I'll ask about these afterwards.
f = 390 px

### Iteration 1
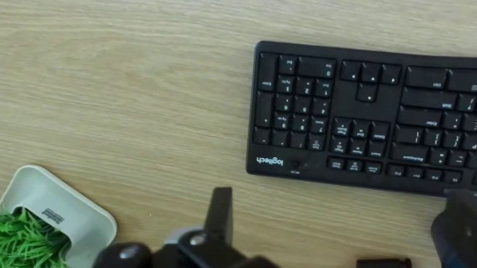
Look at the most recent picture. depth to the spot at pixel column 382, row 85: 37.6 cm

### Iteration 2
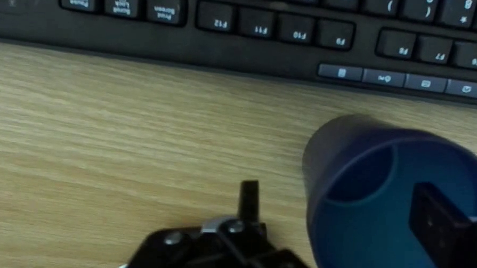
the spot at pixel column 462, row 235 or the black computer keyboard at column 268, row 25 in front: the spot at pixel column 462, row 235
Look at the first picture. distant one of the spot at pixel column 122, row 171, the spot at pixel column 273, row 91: the spot at pixel column 122, row 171
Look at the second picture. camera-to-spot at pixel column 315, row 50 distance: 19.0 cm
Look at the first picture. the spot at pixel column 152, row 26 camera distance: 42.1 cm
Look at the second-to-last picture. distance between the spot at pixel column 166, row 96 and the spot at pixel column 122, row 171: 11.0 cm
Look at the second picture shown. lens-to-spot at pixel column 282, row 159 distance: 22.6 cm
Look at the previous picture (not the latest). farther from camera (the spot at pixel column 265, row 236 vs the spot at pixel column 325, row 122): the spot at pixel column 265, row 236
